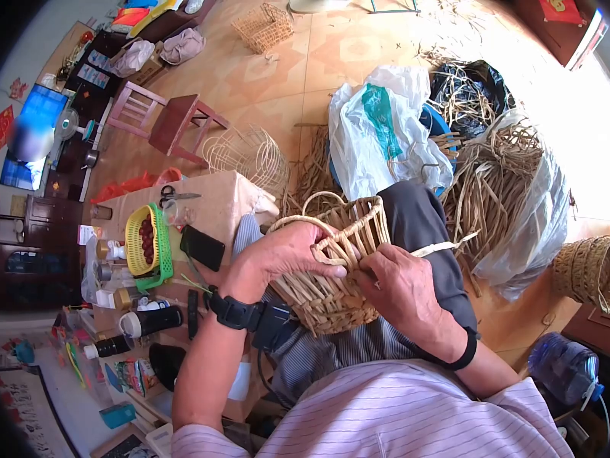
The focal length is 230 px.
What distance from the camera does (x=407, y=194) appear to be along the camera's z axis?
400mm

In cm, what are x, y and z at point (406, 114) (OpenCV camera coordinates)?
(33.3, -38.6, 65.9)

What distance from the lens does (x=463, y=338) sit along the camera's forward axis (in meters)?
0.243

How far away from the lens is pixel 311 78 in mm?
1015

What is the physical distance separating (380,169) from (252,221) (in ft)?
1.436

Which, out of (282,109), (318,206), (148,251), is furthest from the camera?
(282,109)

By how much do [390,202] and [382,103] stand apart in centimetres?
46.7

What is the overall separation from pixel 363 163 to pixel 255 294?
51.4 centimetres

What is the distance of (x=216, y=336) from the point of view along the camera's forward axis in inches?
9.65

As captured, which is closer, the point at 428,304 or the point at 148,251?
the point at 428,304

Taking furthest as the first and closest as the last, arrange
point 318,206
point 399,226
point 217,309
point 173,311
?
1. point 318,206
2. point 173,311
3. point 399,226
4. point 217,309

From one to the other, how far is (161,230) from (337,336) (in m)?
0.551

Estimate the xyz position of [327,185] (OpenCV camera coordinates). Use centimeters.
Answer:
(8.8, -16.9, 90.0)

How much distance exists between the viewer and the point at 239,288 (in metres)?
0.259

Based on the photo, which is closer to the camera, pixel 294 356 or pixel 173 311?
pixel 294 356

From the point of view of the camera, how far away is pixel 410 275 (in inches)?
10.34

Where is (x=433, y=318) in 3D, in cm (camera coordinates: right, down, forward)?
(16.4, 11.5, 25.1)

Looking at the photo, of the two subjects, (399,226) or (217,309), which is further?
(399,226)

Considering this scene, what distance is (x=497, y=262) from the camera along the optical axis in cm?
58.4

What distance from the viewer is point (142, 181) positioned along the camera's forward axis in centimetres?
102.0

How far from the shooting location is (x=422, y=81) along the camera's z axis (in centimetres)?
62.8

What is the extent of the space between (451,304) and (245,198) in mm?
539

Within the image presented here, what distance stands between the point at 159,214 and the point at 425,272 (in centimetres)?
67.1
